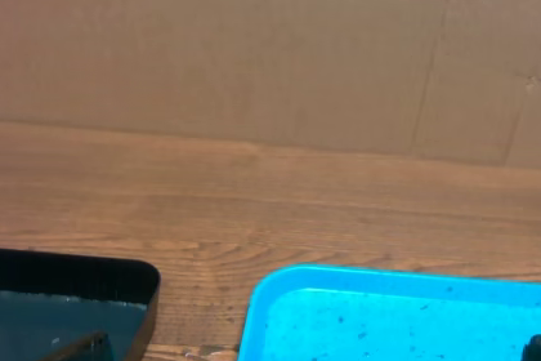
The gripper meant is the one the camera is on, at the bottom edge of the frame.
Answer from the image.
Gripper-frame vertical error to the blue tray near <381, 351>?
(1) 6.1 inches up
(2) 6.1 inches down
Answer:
2
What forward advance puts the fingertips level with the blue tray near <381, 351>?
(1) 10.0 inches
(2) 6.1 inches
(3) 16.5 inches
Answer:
2
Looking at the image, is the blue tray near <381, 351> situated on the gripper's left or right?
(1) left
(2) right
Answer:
2
